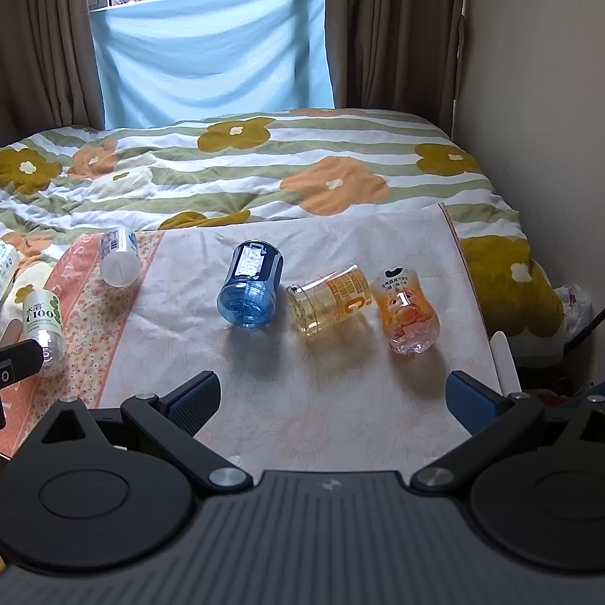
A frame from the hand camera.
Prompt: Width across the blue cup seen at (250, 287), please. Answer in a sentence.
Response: The real-world width of the blue cup seen at (250, 287) is close to 6 centimeters.

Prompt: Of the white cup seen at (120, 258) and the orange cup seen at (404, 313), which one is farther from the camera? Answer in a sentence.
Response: Of the orange cup seen at (404, 313) and the white cup seen at (120, 258), the one farther from the camera is the white cup.

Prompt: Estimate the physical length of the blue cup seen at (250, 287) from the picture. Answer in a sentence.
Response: The object referred to as the blue cup seen at (250, 287) is roughly 10 centimeters long.

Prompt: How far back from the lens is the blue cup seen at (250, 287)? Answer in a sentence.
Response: In camera coordinates, the blue cup seen at (250, 287) has a depth of 37 centimeters.

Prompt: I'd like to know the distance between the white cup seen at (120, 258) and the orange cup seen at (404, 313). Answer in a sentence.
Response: As the crow flies, the white cup seen at (120, 258) to the orange cup seen at (404, 313) is 37 centimeters.

